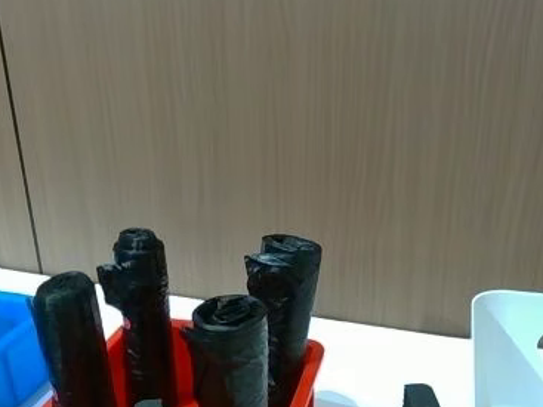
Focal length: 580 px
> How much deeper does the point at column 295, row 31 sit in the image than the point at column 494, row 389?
3.3 in
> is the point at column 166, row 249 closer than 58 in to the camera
yes
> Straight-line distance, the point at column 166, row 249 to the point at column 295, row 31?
11.5 in
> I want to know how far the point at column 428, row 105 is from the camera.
21.5 in
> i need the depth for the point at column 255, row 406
13.6 in
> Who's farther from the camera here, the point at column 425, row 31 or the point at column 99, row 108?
the point at column 99, row 108
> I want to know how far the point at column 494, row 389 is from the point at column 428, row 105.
10.2 in
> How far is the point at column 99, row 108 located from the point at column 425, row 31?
14.1 in
